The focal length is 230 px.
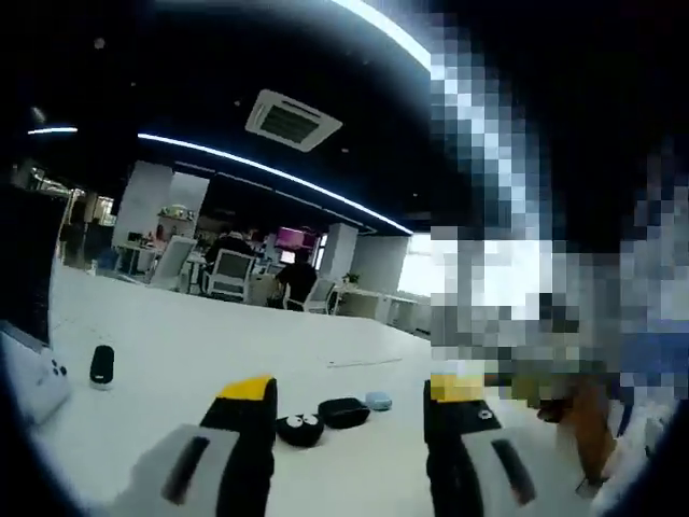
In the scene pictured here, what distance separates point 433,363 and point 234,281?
7.571 feet

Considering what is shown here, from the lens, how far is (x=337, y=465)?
0.702ft

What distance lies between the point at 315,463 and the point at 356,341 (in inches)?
24.98

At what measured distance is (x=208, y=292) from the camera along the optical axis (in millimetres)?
2180

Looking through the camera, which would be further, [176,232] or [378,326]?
[176,232]

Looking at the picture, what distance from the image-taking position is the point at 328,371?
0.52 metres

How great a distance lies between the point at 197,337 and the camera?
1.550ft

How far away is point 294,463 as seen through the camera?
0.20 m

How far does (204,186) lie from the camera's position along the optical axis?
311.5cm

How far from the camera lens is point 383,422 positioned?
0.34m

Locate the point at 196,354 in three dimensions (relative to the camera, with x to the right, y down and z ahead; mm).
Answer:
(-330, 175, 388)

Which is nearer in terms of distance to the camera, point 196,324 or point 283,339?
point 196,324

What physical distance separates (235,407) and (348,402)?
0.33m

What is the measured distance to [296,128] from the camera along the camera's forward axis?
210.6cm

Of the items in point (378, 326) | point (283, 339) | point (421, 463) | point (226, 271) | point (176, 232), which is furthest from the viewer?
point (176, 232)

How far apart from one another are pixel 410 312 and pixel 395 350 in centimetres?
433.2

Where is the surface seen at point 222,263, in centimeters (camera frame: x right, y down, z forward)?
(-139.8, -11.8, 222.8)

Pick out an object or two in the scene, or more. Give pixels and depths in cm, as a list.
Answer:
- pale blue case (378, 400): 39.0 cm
- dark oval case (342, 410): 31.9 cm
